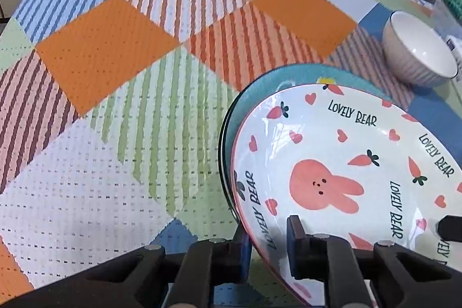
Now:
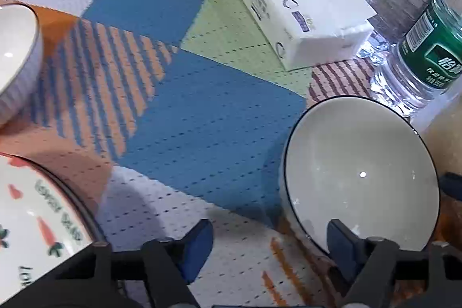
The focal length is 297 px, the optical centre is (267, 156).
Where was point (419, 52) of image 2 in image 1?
out of view
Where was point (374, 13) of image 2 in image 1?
out of view
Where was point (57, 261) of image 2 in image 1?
[390, 156]
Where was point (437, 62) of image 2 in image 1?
out of view
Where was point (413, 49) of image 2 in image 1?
out of view
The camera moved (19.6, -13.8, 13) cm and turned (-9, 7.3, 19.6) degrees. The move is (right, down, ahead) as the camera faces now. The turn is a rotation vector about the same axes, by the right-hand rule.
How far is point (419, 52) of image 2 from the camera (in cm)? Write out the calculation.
Match in image 1: out of view, so can't triangulate
Estimated depth ≈ 21.0 cm
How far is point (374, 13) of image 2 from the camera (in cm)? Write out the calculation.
Match in image 1: out of view, so can't triangulate
Estimated depth ≈ 24.2 cm
